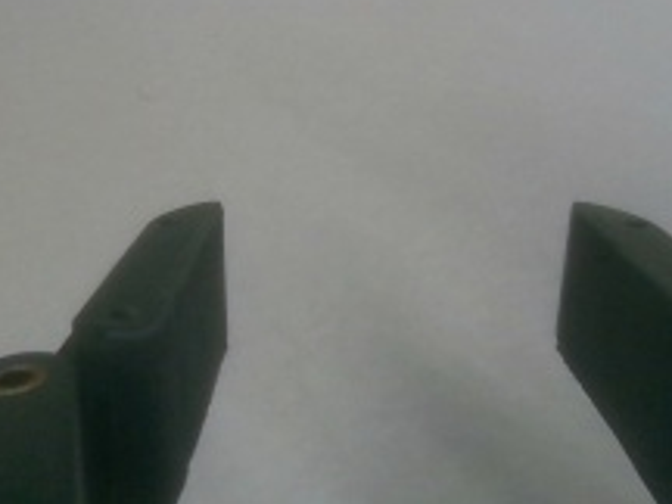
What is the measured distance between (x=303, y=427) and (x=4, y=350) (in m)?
0.080

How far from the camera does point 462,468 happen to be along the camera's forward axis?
0.473 feet

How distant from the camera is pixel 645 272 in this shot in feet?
0.260

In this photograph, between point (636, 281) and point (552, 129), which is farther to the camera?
point (552, 129)

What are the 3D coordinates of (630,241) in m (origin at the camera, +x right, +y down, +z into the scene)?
(0.037, -0.001, 0.086)

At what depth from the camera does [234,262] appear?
0.176 meters

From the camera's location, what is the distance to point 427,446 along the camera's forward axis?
0.483 feet

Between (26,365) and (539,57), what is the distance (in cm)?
17.2

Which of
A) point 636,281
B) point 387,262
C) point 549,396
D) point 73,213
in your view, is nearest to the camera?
point 636,281

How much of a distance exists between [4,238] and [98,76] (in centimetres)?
6.3

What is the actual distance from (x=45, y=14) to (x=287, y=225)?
135 mm

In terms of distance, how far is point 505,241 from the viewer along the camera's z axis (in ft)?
0.554

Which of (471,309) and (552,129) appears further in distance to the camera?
(552,129)

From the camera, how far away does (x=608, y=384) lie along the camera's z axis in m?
0.089

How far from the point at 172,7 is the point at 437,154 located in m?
0.112

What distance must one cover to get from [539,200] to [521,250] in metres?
0.016

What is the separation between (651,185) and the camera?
172 mm

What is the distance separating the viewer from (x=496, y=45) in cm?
20.2

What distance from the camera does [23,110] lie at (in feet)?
0.703

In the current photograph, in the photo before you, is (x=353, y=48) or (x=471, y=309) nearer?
(x=471, y=309)

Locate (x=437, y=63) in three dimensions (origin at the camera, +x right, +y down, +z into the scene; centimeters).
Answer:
(3.1, -5.7, 20.1)

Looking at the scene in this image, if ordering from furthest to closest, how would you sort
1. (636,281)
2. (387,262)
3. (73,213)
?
(73,213)
(387,262)
(636,281)

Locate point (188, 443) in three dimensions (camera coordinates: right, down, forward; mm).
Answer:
(-17, 22, 82)
